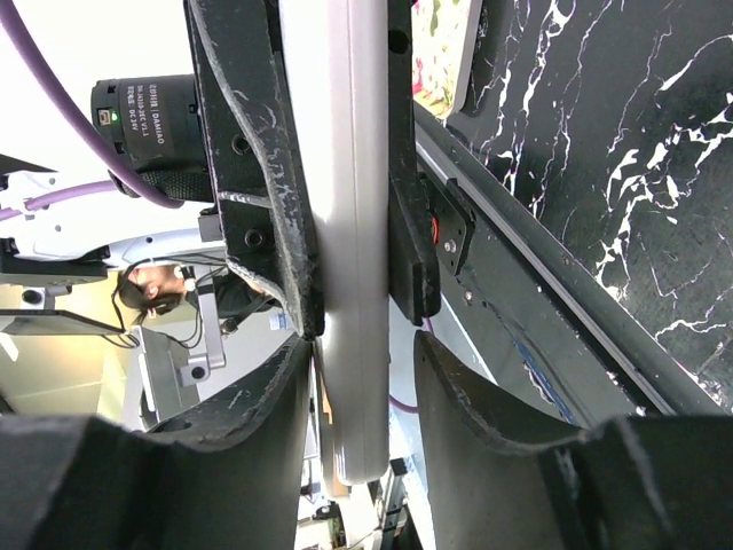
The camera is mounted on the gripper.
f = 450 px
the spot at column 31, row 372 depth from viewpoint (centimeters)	295.1
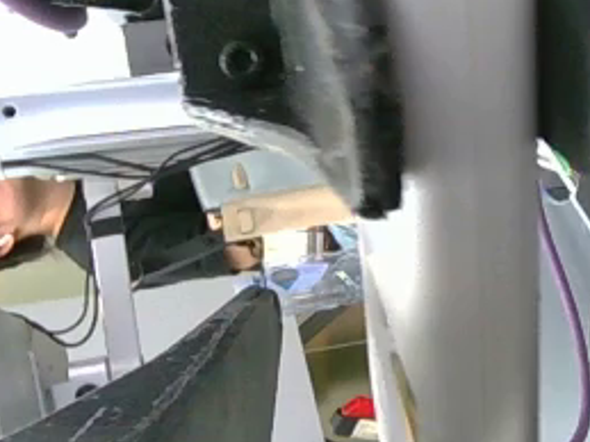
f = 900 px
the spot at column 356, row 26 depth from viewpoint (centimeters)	7.8
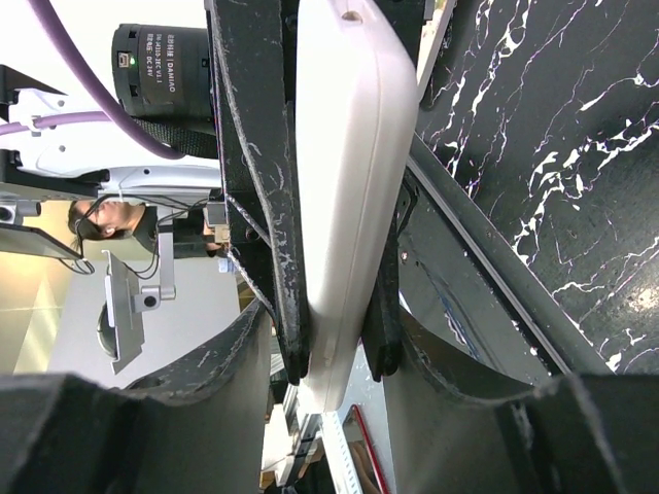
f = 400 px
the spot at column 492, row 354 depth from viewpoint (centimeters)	36.8
